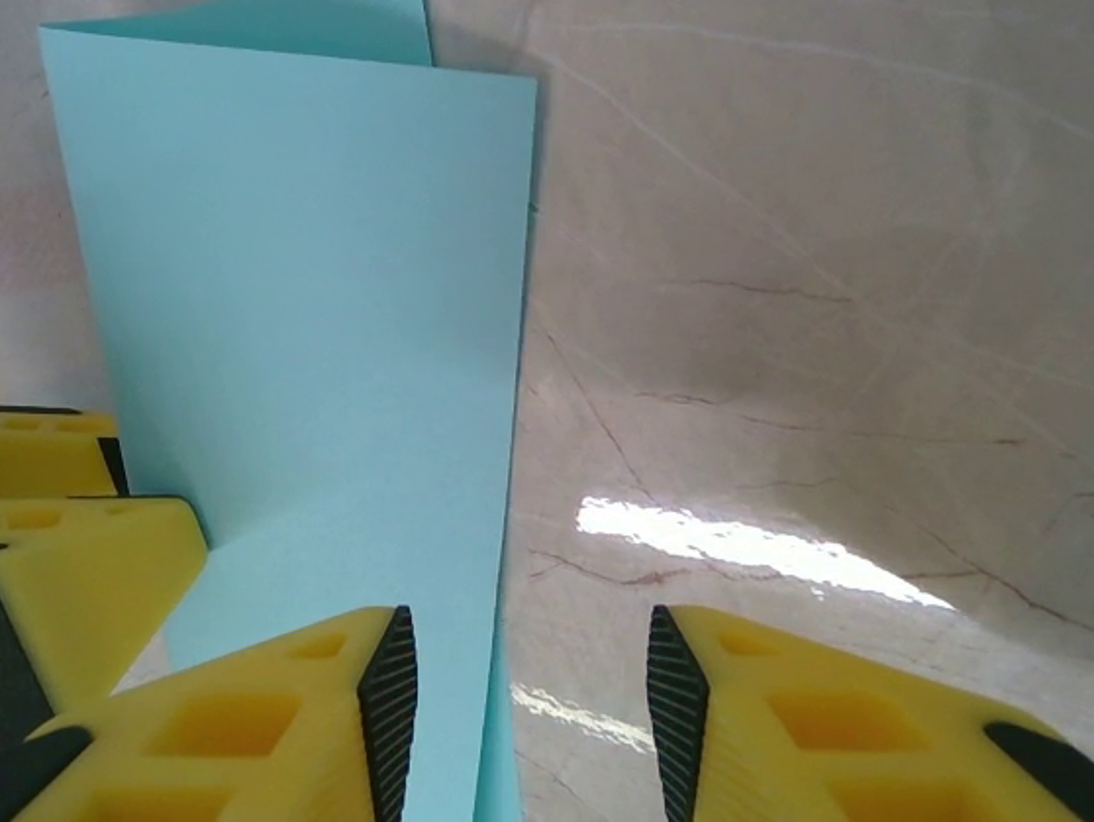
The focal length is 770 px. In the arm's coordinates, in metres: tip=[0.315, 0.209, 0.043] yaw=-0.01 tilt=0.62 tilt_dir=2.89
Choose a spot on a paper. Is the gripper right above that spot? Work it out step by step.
Paper: pixel (302, 222)
Spot straight below the gripper: (650, 525)
Error right in the image ≈ -0.061 m
Error up in the image ≈ 0.043 m
Image right, in the arm's axes = (cos(yaw), sin(yaw)) = (cos(-0.01), sin(-0.01)) = (1.000, -0.010)
Image up, in the arm's axes = (-sin(yaw), cos(yaw)) = (0.010, 1.000)
Move = error right · image right + error up · image up = -0.061 · (1.000, -0.010) + 0.043 · (0.010, 1.000) = (-0.061, 0.044) m
Goal = tip + move = (0.315, 0.209) + (-0.061, 0.044) = (0.254, 0.253) m
Length of the move = √((-0.061)² + 0.044²) = 0.075 m
Lined up (within 0.02 m)? 0.075 ≥ 0.02, so no
